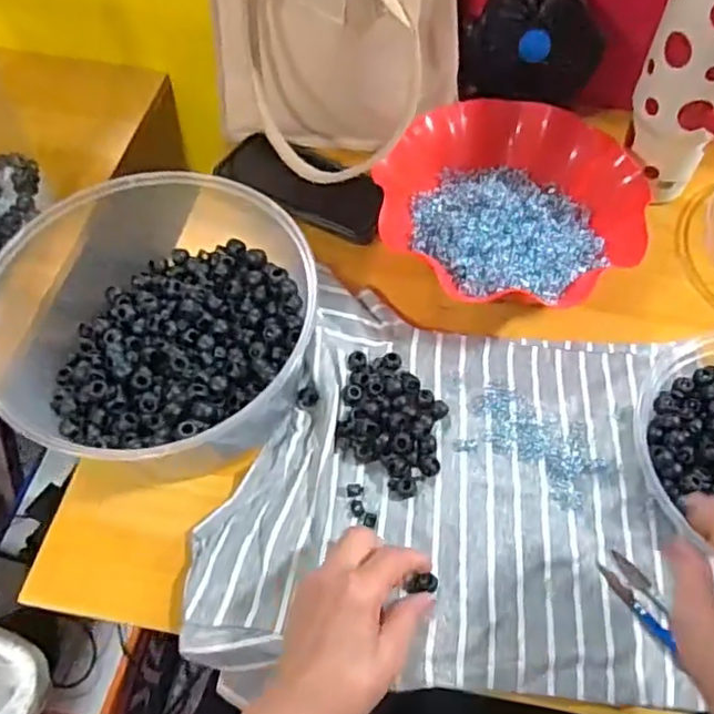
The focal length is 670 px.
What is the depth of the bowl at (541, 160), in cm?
59.1
